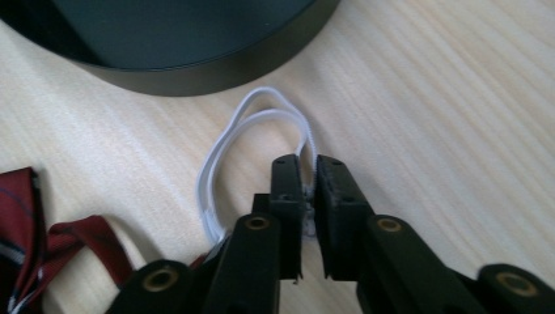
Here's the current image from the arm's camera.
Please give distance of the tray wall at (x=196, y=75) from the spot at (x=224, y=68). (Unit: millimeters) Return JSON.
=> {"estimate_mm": 10}
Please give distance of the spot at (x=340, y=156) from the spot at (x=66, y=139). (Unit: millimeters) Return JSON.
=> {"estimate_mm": 115}
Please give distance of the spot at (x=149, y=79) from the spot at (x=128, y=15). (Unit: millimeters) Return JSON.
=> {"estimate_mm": 44}
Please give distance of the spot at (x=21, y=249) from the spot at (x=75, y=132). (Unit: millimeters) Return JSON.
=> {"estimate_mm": 50}
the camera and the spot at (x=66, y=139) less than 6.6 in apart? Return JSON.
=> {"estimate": true}
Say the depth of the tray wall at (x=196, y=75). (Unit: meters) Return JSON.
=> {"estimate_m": 0.098}
